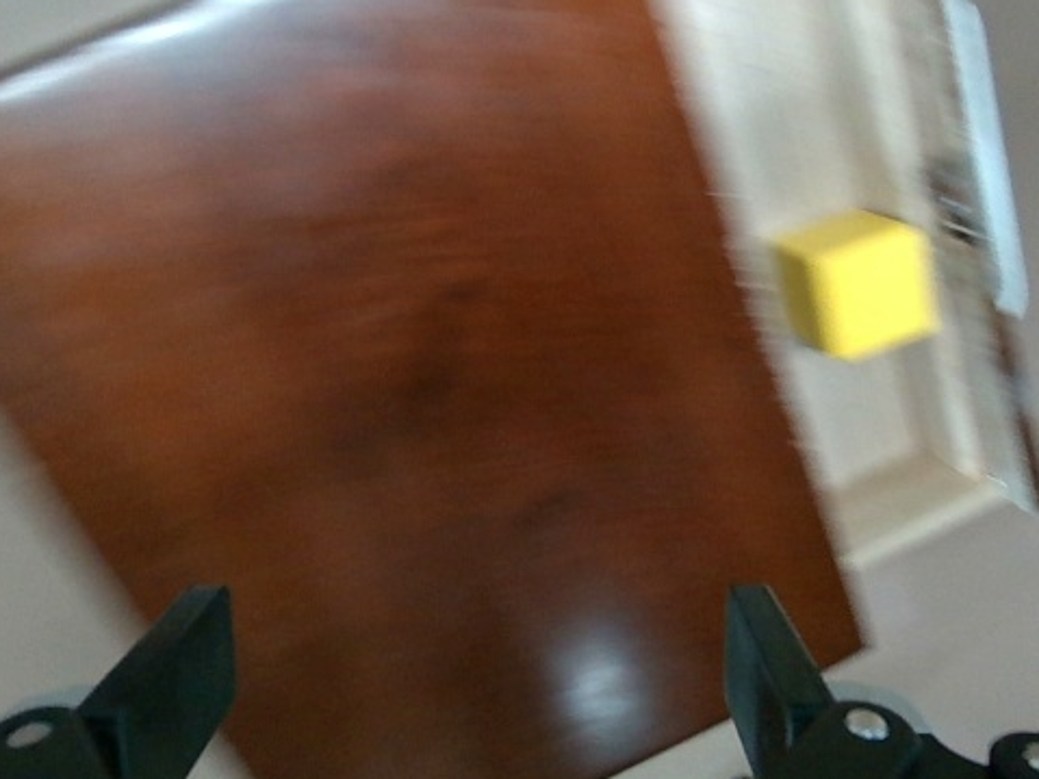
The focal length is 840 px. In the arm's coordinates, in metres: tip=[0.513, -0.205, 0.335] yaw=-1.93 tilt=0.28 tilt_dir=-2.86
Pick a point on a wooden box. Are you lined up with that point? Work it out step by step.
Wooden box: pixel (356, 359)
Going straight down, the gripper lands at: (434, 362)
Error right in the image: about -0.026 m
Error up in the image: about 0.004 m
Image right, in the arm's axes = (cos(yaw), sin(yaw)) = (cos(-1.93), sin(-1.93)) = (-0.352, -0.936)
Image up, in the arm's axes = (-sin(yaw), cos(yaw)) = (0.936, -0.352)
Move = error right * image right + error up * image up = -0.026 * (-0.352, -0.936) + 0.004 * (0.936, -0.352) = (0.013, 0.023) m
New position = tip + move = (0.513, -0.205) + (0.013, 0.023) = (0.526, -0.182) m
Distance to move = sqrt(0.013^2 + 0.023^2) = 0.026 m
Lined up (within 0.02 m)? 0.026 >= 0.02, so no
